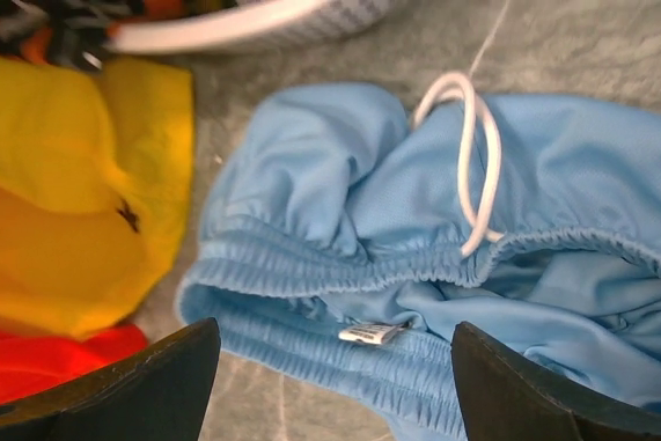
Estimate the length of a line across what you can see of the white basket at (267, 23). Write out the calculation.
Physical span ≈ 15.1 cm
Edges: (116, 34), (384, 15)
Span in the image = √((384 − 116)² + (34 − 15)²) = 269 px
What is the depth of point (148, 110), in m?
0.335
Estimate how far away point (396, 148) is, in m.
0.244
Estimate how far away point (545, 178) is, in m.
0.235
